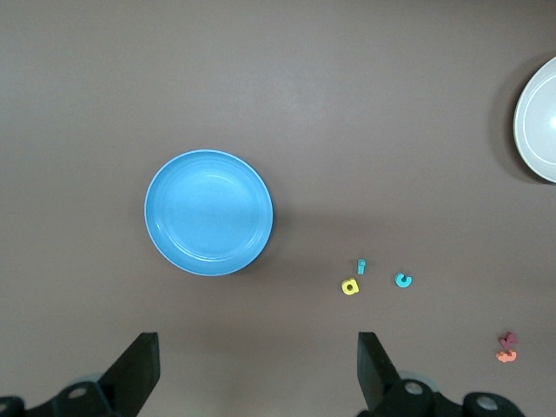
Query: Does the blue plate measure wider than 30 centimetres across?
Result: No.
Query: Depth to the blue plate, please. Give it in cm. Reply in plain English.
Result: Approximately 53.6 centimetres.
